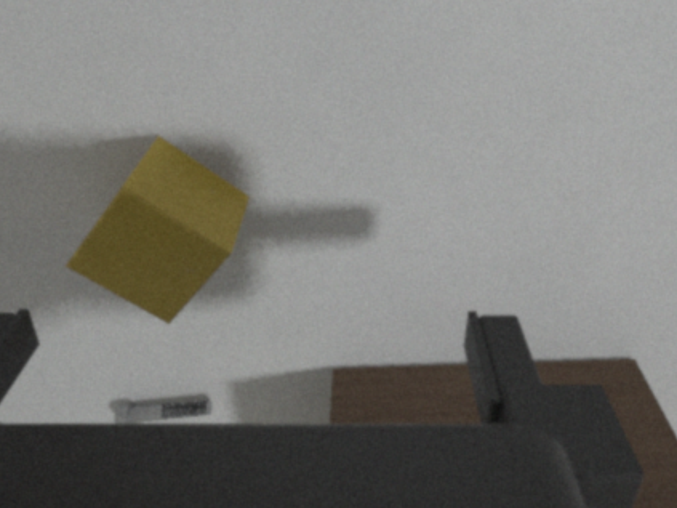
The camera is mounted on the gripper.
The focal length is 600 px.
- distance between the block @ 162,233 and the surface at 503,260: 11 cm
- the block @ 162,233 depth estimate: 16 cm
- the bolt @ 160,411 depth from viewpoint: 24 cm
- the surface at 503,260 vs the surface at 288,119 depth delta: 3 cm
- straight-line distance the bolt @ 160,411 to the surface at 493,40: 18 cm
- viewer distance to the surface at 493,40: 16 cm
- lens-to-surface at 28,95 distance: 17 cm
